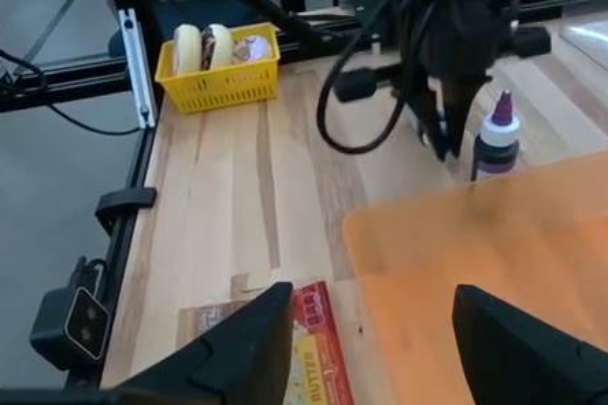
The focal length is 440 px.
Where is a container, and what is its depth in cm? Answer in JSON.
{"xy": [228, 86], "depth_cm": 55.8}
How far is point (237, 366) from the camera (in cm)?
6.6
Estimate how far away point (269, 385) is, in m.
0.082
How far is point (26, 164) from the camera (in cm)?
210.1
